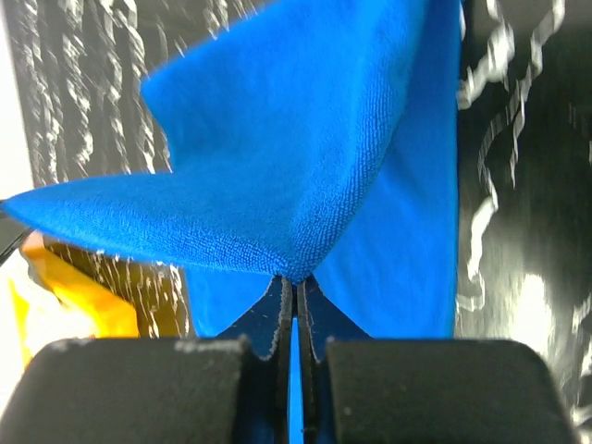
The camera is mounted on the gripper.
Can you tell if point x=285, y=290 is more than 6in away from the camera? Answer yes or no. no
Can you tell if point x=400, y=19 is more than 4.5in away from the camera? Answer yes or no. yes
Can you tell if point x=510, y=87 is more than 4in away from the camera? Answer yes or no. yes
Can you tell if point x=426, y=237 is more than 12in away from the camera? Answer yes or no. no
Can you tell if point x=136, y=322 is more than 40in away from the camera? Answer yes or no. no
